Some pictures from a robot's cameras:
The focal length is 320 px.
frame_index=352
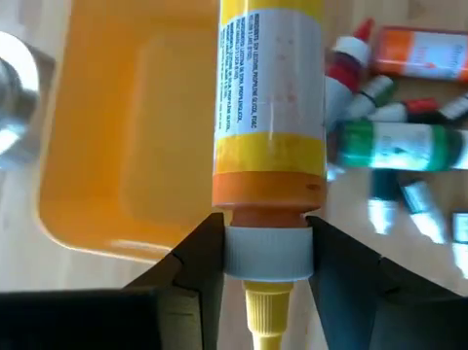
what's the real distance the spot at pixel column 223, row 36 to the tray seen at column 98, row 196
The distance is about 214 mm.
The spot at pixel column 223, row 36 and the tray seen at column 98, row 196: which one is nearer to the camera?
The spot at pixel column 223, row 36, by the look of it.
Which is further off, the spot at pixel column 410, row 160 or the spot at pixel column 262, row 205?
That would be the spot at pixel column 410, row 160.
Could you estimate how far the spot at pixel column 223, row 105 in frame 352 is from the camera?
That's 98 mm.
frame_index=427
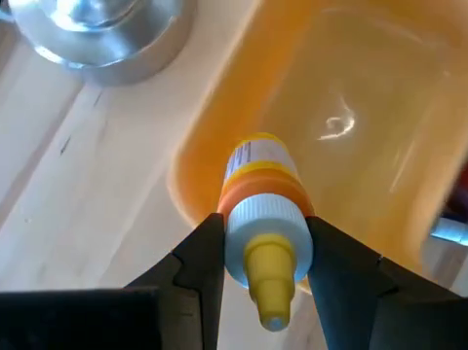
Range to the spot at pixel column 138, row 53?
About 220 mm from the camera.
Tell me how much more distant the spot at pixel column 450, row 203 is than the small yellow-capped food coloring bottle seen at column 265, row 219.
Around 120 mm, I think.
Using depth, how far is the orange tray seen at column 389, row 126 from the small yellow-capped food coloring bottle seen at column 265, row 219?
approx 176 mm
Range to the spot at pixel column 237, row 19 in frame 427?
Close to 250 mm.
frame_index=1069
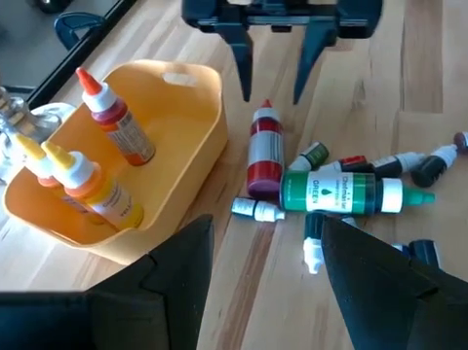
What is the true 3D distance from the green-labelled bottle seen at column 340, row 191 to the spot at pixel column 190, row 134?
Straight line: 200 mm.
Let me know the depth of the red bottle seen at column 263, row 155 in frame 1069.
Looks like 298 mm.
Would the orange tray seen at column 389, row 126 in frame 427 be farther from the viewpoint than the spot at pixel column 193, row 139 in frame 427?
Yes
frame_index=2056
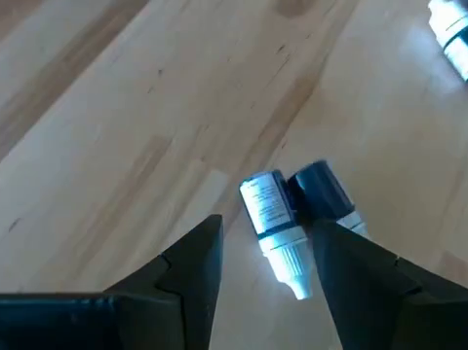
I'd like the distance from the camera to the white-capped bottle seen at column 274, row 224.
Approximately 122 mm.
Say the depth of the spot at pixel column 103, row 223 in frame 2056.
Estimated at 136 mm.
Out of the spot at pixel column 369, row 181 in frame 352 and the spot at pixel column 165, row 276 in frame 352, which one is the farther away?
The more distant is the spot at pixel column 369, row 181 in frame 352.
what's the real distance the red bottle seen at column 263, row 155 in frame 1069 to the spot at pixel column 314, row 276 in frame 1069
Roughly 117 mm.
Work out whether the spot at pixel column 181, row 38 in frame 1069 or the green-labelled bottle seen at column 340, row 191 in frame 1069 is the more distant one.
The spot at pixel column 181, row 38 in frame 1069 is deeper.
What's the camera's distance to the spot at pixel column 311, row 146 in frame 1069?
Approximately 311 mm.
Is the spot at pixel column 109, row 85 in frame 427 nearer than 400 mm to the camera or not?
Yes
